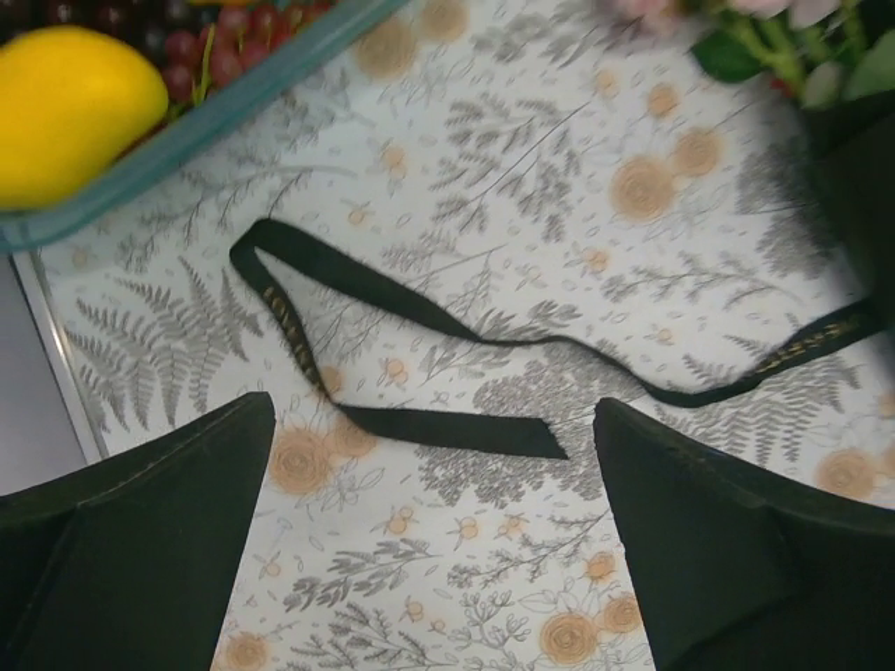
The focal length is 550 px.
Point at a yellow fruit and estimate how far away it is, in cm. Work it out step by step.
Location: (69, 113)
Opposite edges: (92, 31), (92, 179)
Span in pixels = 179 - 31 = 148 px
Real span ≈ 6.8 cm
Depth = focal length * real span / span in pixels = 550 * 6.8 / 148 = 25.3 cm
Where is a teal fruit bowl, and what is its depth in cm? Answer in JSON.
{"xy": [195, 130], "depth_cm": 26.1}
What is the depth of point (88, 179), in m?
0.265
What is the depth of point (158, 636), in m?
0.090
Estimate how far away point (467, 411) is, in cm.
35.6
